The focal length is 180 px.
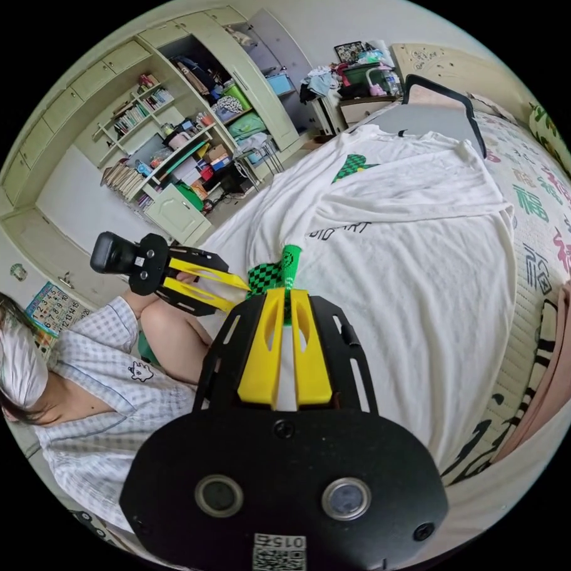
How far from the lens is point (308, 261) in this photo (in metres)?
0.295

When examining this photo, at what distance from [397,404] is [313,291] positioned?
0.186 meters

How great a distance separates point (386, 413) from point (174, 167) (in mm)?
2705

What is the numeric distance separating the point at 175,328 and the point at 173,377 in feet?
0.591

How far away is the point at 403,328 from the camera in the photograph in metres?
0.174

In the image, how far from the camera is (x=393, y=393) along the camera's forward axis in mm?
144

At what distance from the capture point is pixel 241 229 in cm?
46.8

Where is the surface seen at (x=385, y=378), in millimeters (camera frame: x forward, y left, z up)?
(157, -109, -99)

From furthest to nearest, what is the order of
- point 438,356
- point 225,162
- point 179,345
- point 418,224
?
point 225,162
point 179,345
point 418,224
point 438,356

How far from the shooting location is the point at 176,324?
48.2 centimetres

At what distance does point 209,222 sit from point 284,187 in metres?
2.195

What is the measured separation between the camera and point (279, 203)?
0.402 meters

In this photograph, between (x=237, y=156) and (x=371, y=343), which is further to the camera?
(x=237, y=156)

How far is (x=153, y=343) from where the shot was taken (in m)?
0.453

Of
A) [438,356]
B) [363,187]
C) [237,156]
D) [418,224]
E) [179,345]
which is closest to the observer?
[438,356]

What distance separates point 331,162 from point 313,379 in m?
0.580

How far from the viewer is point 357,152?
17.52 inches

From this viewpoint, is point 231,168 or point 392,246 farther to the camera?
point 231,168

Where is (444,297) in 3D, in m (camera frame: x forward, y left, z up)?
(0.164, -0.195, -0.012)

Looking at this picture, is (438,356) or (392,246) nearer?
(438,356)

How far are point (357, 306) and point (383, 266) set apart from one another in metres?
0.072

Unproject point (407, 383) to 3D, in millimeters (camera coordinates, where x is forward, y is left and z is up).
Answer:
(143, -130, -102)

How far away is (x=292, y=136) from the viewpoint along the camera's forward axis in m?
2.252
